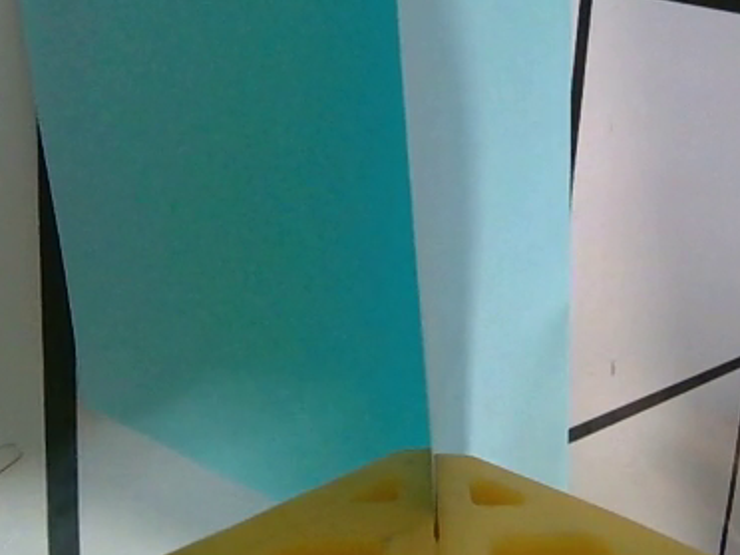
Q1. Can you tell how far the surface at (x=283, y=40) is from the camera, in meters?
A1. Its depth is about 0.107 m.

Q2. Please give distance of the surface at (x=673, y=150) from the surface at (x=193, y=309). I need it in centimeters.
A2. Around 12.3 cm, point to point.

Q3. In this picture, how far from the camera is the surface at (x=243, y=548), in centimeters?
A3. Roughly 7.2 cm from the viewpoint.

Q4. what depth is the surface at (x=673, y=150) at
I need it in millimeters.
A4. Around 180 mm.

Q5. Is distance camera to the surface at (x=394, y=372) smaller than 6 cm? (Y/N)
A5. N

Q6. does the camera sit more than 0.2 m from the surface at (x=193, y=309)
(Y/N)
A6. N

